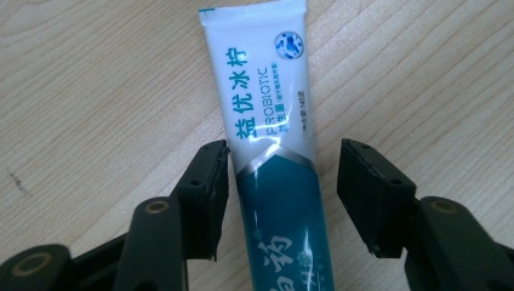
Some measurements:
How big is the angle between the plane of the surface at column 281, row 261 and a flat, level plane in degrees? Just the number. 5
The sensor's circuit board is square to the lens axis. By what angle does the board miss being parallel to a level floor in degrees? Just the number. 5
